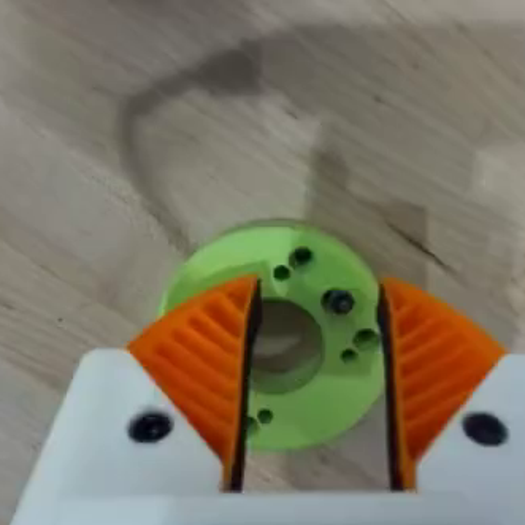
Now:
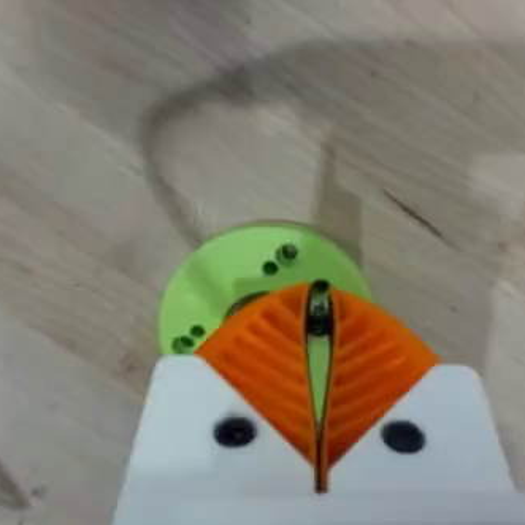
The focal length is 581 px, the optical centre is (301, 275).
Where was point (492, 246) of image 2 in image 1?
[503, 281]
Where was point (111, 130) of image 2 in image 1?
[97, 157]
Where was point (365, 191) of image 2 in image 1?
[368, 222]
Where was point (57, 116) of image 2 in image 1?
[39, 142]
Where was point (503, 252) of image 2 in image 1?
[515, 288]
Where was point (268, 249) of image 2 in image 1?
moved
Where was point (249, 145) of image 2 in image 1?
[244, 173]
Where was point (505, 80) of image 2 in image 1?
[517, 105]
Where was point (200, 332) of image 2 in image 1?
hidden
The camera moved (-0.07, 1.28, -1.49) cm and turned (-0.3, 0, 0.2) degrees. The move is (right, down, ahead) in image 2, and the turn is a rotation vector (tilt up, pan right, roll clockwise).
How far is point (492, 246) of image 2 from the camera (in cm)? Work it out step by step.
Same point in image 1: (503, 281)
Lens distortion: small
Without the rotation = (503, 281) rotated by (0.3, 0, -0.2) degrees = (503, 277)
Parallax in y = 277 - 246 = 31 px
Pixels from centre = 277 - 275 = 2 px
Depth = (focal length × move down - pixels from centre × move ahead) / parallax = (581 × 1.28 - 2 × (-1.49)) / 31 = (743.68 - (-2.98)) / 31 = 746.66 / 31 = 24.1 cm
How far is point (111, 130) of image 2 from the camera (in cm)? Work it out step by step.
Same point in image 1: (97, 157)
Lens distortion: small
Without the rotation = (97, 157) rotated by (0.3, 0, -0.2) degrees = (96, 155)
Parallax in y = 155 - 130 = 25 px
Pixels from centre = 155 - 275 = -120 px
Depth = (focal length × move down - pixels from centre × move ahead) / parallax = (581 × 1.28 - (-120) × (-1.49)) / 25 = (743.68 - 178.8) / 25 = 564.88 / 25 = 22.6 cm
